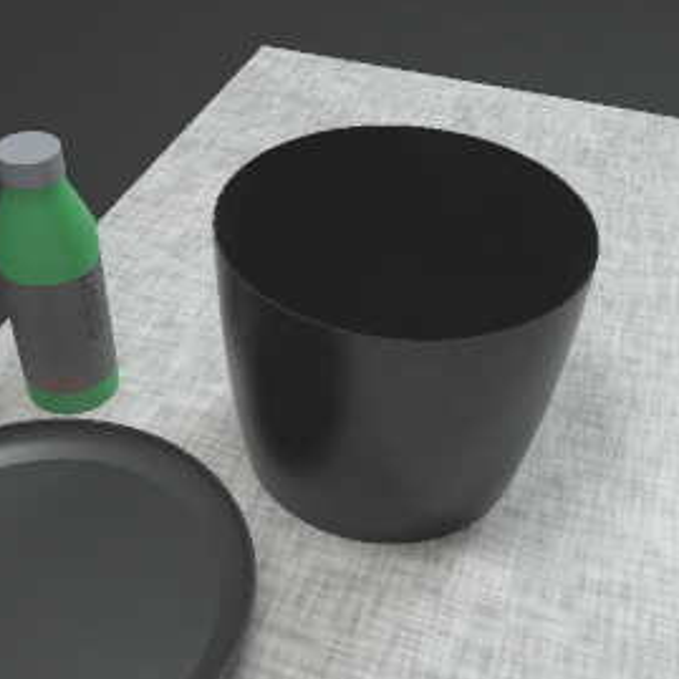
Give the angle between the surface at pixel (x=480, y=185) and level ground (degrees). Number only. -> 89
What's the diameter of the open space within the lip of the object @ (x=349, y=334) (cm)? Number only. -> 16.5
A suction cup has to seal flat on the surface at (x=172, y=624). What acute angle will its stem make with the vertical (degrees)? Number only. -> 0
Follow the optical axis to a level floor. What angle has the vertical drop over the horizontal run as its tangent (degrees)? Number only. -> 40
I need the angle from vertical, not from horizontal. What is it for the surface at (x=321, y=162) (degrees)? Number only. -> 1
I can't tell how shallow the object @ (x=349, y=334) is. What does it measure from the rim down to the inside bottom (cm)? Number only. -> 13.3
